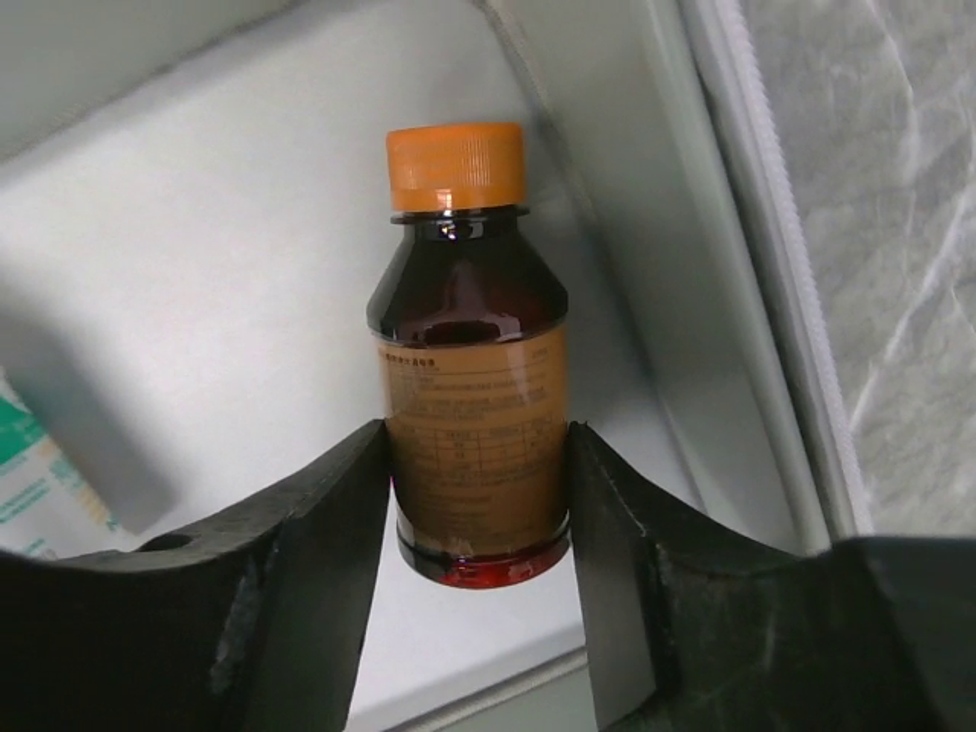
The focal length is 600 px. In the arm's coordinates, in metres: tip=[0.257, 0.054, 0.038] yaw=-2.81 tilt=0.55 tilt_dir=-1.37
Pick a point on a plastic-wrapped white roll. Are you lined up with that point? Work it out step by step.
Plastic-wrapped white roll: pixel (52, 514)
Going straight down, the gripper lands at: (478, 437)
Offset right in the image ≈ -0.097 m
Offset up in the image ≈ -0.010 m
Image right, in the arm's axes = (cos(yaw), sin(yaw)) = (cos(-2.81), sin(-2.81)) = (-0.946, -0.326)
Image up, in the arm's axes = (-sin(yaw), cos(yaw)) = (0.326, -0.946)
Move = offset right × image right + offset up × image up = -0.097 × (-0.946, -0.326) + (-0.010) × (0.326, -0.946) = (0.089, 0.041) m
Target = tip + move = (0.257, 0.054) + (0.089, 0.041) = (0.346, 0.095) m
Distance to move = √(0.089² + 0.041²) = 0.098 m
Lined up (within 0.02 m)? 0.098 ≥ 0.02, so no
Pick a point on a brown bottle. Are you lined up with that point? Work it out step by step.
Brown bottle: pixel (465, 311)
Going straight down, the gripper lands at: (478, 437)
Offset right in the image ≈ -0.003 m
Offset up in the image ≈ 0.037 m
Image right, in the arm's axes = (cos(yaw), sin(yaw)) = (cos(-2.81), sin(-2.81)) = (-0.946, -0.326)
Image up, in the arm's axes = (-sin(yaw), cos(yaw)) = (0.326, -0.946)
Move = offset right × image right + offset up × image up = -0.003 × (-0.946, -0.326) + 0.037 × (0.326, -0.946) = (0.015, -0.034) m
Target = tip + move = (0.257, 0.054) + (0.015, -0.034) = (0.272, 0.020) m
Distance to move = √(0.015² + (-0.034)²) = 0.037 m
Lined up (within 0.02 m)? 0.037 ≥ 0.02, so no
